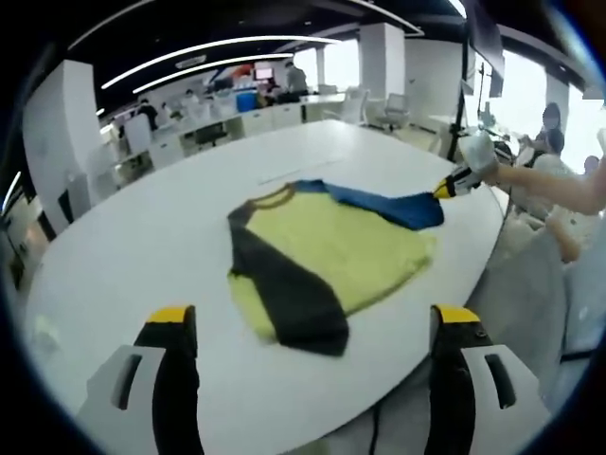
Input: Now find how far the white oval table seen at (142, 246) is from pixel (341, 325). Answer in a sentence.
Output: My estimate is 19.9 in.
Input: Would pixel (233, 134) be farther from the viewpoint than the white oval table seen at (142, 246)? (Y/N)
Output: Y
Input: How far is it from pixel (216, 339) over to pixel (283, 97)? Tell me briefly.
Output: Best guess: 110.7 in.
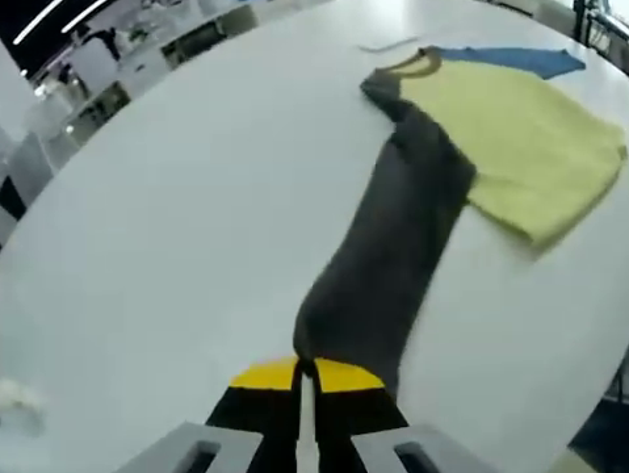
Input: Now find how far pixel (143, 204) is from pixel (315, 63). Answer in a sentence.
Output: My estimate is 15.5 in.
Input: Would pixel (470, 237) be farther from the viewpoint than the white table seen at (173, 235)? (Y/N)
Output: N
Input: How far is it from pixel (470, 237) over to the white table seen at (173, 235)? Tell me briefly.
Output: Best guess: 12.4 in.
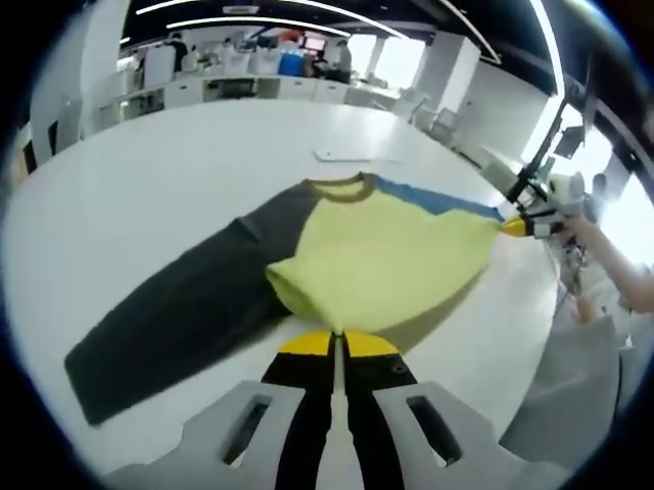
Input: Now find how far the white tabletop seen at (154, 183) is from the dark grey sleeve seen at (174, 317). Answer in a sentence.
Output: My estimate is 10.6 in.
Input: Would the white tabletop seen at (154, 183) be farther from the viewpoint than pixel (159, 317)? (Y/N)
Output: Y
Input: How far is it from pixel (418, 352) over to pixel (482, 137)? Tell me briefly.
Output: Best guess: 203.0 in.
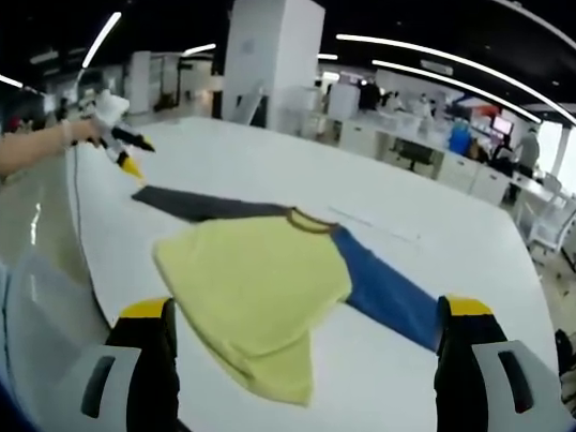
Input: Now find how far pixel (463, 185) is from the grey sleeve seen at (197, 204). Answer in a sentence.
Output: My estimate is 92.4 in.
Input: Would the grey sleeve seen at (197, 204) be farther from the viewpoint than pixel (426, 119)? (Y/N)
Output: N
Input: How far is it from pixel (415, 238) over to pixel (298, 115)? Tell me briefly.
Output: Best guess: 118.0 in.
